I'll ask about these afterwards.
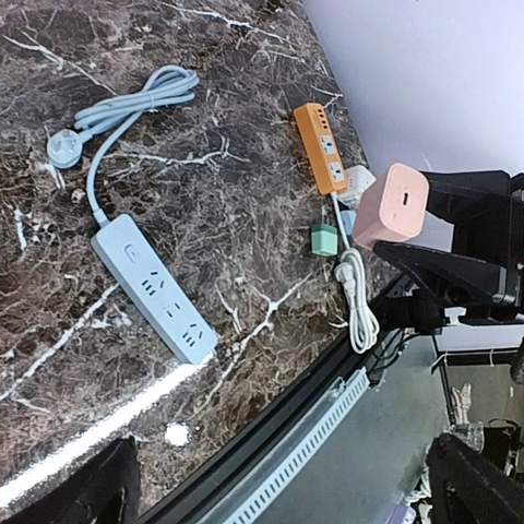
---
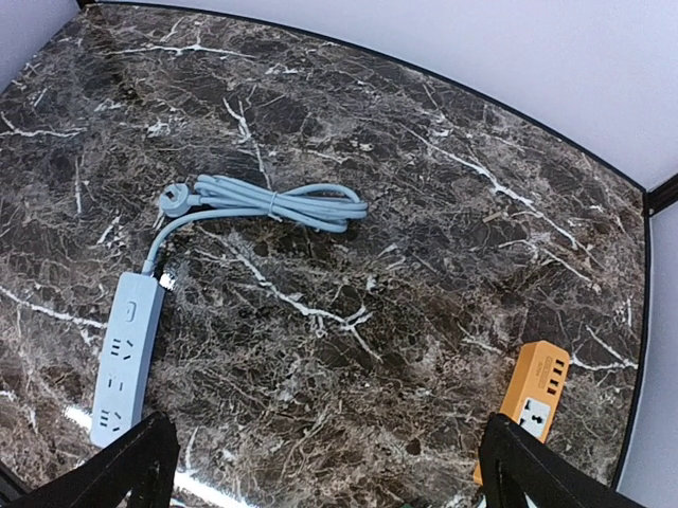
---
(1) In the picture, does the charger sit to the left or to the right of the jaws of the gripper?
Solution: Left
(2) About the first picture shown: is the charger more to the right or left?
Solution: Right
